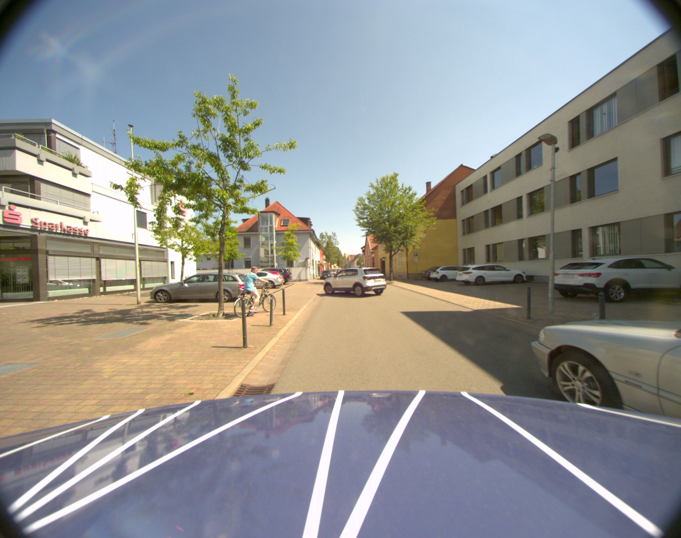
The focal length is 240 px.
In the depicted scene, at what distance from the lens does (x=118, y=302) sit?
484 inches

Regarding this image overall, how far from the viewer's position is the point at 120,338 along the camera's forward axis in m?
6.02

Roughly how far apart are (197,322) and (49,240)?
11263 millimetres

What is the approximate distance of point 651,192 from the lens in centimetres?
1067

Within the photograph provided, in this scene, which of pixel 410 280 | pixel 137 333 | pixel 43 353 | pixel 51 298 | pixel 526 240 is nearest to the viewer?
pixel 43 353

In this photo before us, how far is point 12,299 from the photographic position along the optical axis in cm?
1158

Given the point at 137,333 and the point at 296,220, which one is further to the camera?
the point at 296,220

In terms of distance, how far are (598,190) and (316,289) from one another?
60.5 feet

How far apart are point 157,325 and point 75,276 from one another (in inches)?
412

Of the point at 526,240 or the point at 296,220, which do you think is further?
the point at 296,220

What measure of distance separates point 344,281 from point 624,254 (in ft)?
45.8

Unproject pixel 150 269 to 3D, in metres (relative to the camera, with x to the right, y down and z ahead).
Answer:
(-14.80, -0.18, 18.47)

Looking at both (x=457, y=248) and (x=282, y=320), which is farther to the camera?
(x=457, y=248)

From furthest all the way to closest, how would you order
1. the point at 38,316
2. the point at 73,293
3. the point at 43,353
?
the point at 73,293
the point at 38,316
the point at 43,353

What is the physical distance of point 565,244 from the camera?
48.8 feet

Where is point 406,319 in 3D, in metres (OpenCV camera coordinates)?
(2.00, 1.49, 7.45)

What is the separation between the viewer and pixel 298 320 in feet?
26.7

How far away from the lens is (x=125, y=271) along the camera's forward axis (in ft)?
53.4

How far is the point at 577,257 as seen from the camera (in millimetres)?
14373

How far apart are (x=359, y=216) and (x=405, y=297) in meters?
17.3

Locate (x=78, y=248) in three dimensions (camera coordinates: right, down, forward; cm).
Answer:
(-1469, -131, 1333)

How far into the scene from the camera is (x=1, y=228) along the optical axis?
10.2m

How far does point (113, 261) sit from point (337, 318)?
16364 millimetres
